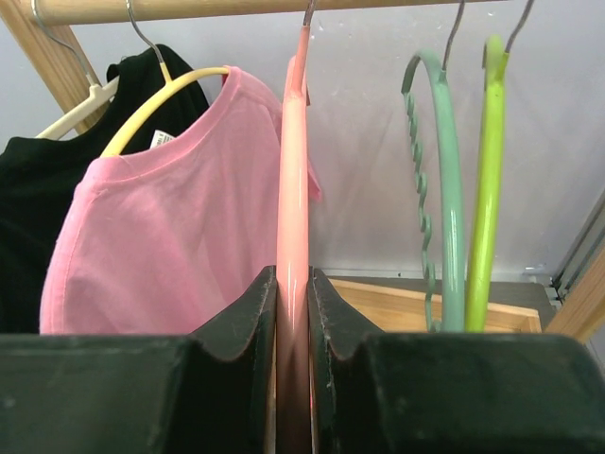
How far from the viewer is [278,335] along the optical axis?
0.116m

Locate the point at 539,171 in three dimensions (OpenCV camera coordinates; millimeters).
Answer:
(378, -93, 574)

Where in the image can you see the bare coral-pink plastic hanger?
(293, 142)

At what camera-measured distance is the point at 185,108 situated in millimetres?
457

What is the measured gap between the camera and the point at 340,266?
31.77 inches

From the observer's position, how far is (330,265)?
0.810 metres

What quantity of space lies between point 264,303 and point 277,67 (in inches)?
19.34

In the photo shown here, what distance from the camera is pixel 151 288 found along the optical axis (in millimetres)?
301

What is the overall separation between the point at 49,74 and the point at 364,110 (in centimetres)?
39.1

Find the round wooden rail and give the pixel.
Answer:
(189, 9)

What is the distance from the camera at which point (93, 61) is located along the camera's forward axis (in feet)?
1.820

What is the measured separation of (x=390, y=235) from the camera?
72.0 cm

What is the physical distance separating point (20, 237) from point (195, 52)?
37.4 centimetres

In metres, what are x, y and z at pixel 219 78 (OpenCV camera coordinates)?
(-0.115, -0.227, 0.548)

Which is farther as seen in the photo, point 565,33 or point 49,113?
point 49,113

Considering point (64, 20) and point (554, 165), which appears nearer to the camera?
point (64, 20)

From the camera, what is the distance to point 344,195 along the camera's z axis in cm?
66.6

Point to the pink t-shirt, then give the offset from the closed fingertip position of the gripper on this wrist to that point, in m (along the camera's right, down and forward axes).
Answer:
(161,208), offset (-0.110, -0.036, 0.155)

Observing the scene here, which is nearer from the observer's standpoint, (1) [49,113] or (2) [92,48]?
(2) [92,48]

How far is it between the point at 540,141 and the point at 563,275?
1.031 feet
